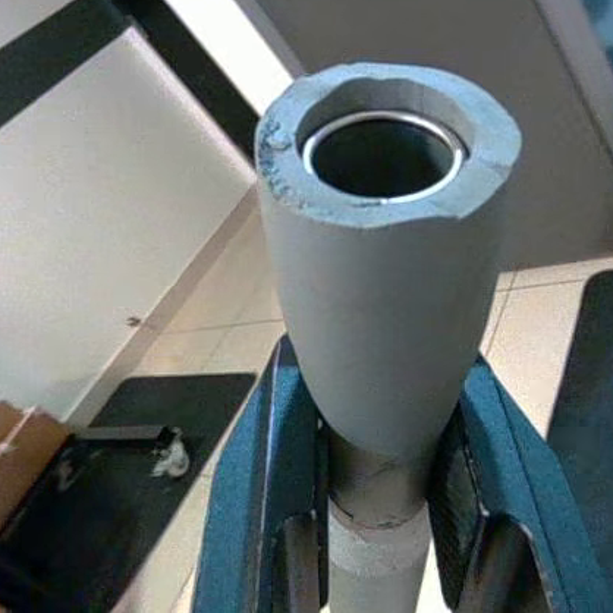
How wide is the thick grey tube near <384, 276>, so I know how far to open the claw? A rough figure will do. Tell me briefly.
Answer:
Roughly 24 millimeters.
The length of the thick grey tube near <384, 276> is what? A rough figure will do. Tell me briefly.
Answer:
Around 44 millimeters long.
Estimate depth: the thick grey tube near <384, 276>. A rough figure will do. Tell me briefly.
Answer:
The thick grey tube near <384, 276> sits about 58 millimeters away.
